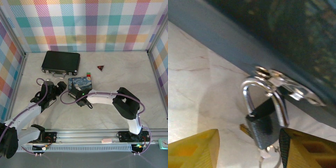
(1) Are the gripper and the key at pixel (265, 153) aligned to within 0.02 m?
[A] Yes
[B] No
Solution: [B]
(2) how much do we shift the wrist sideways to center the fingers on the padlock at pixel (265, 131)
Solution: 0.011 m right.
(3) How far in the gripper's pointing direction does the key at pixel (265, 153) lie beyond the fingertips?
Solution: 0.009 m.
